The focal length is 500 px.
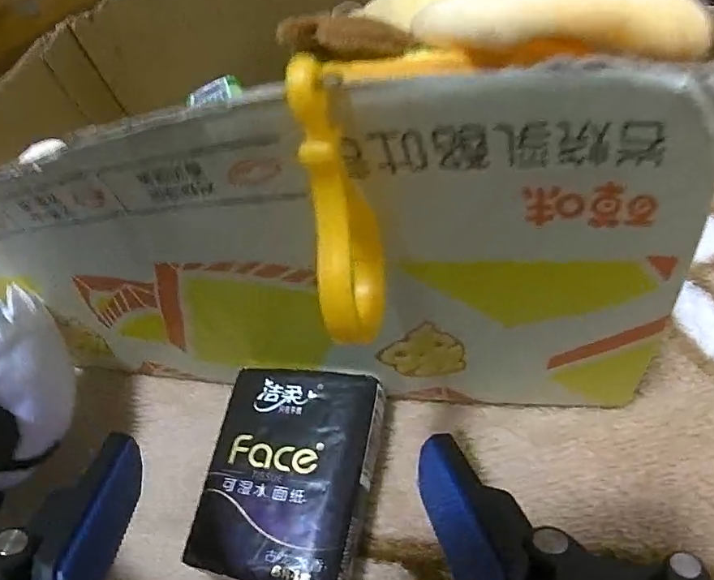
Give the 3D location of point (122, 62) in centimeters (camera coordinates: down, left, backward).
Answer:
(-12.1, 11.8, -22.1)

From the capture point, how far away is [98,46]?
0.700 feet

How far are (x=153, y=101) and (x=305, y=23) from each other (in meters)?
0.186

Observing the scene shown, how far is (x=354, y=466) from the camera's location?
0.105m

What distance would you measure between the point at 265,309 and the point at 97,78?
194mm

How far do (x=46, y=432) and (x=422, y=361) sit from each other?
0.119 meters

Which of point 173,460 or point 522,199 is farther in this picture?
point 173,460

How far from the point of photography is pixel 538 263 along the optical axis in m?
0.092

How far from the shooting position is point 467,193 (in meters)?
0.081

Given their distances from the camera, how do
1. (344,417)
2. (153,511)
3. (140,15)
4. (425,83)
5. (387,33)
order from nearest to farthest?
(425,83)
(387,33)
(344,417)
(153,511)
(140,15)

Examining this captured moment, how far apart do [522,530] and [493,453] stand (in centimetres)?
6.6

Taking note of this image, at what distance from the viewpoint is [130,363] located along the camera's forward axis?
7.09 inches

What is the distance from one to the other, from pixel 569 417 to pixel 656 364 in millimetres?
35

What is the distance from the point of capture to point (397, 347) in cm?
12.8

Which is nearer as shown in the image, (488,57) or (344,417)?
(488,57)

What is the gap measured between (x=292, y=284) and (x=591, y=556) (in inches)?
3.26

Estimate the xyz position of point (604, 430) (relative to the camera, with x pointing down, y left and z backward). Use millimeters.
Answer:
(40, -75, -132)

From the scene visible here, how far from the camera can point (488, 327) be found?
113 millimetres

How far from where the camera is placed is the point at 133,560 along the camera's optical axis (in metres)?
0.140

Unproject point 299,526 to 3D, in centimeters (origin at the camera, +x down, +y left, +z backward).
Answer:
(5.0, 1.1, -9.8)

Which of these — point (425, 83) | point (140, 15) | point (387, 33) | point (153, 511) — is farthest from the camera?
point (140, 15)

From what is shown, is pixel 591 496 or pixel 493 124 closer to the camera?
pixel 493 124

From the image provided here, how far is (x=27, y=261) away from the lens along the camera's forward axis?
4.93 inches
